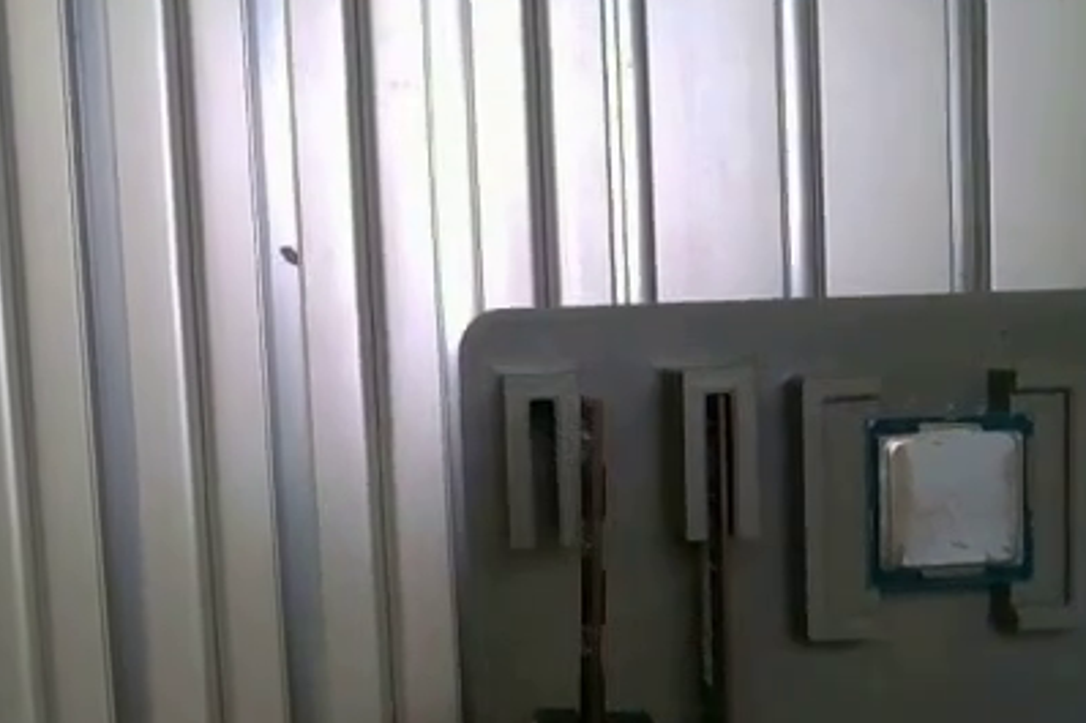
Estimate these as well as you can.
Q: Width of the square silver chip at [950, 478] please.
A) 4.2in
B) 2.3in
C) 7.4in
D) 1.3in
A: D)
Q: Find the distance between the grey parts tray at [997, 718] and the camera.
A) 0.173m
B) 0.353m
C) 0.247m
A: C)
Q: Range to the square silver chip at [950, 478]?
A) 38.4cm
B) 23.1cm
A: B)
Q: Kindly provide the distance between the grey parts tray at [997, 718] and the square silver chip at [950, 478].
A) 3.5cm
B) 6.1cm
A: B)
